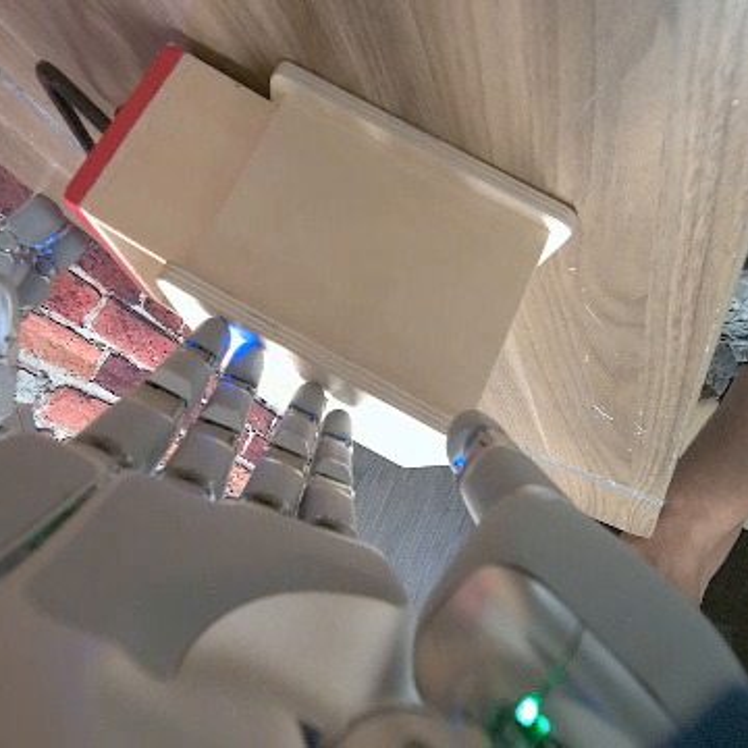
Q1. Please work out how wide the box is.
A1. 11 centimeters

Q2. Report the longest visible dimension of the box.
A2. 20 centimeters

